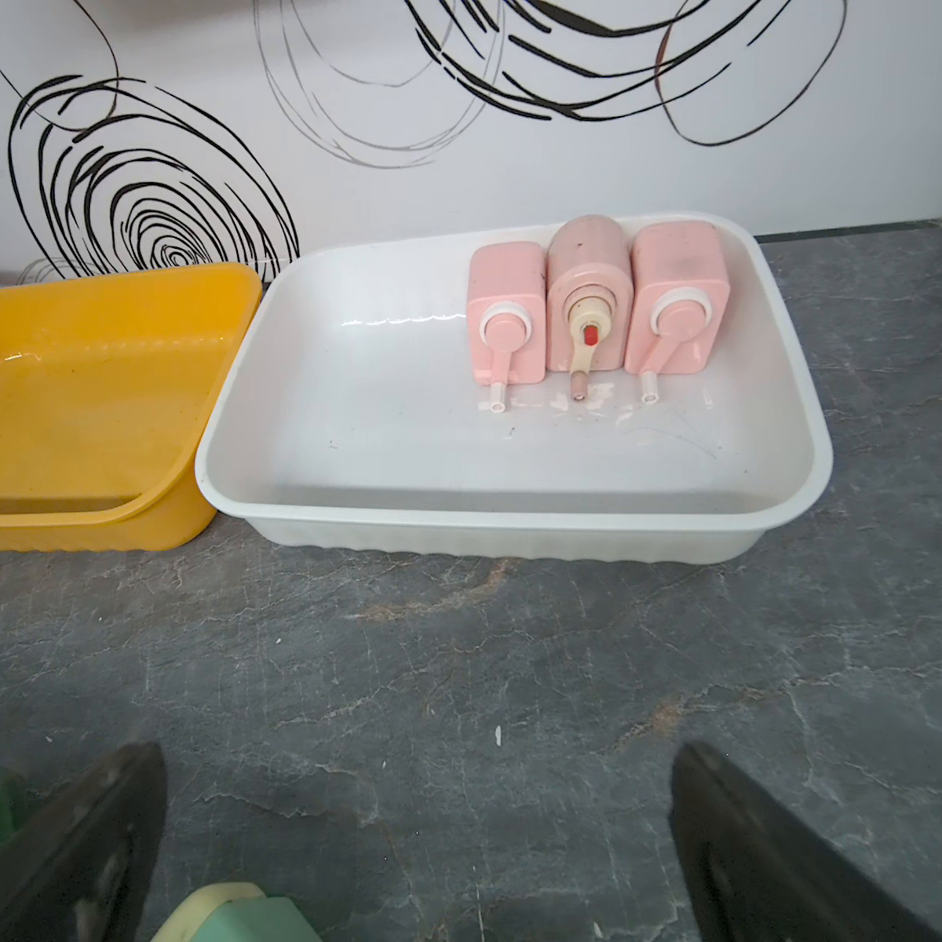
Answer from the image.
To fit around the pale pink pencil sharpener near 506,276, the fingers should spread 5.3 cm.
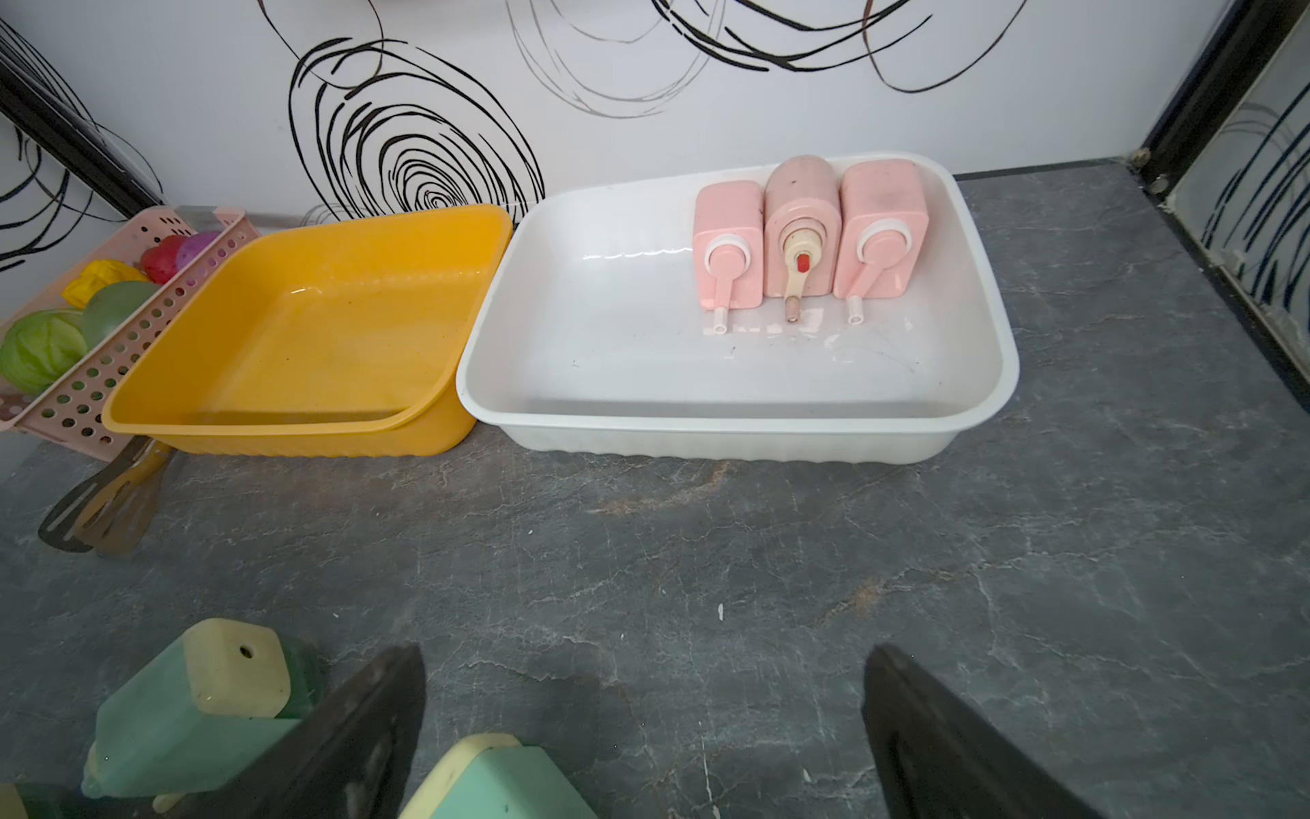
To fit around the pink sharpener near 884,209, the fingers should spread 5.6 cm.
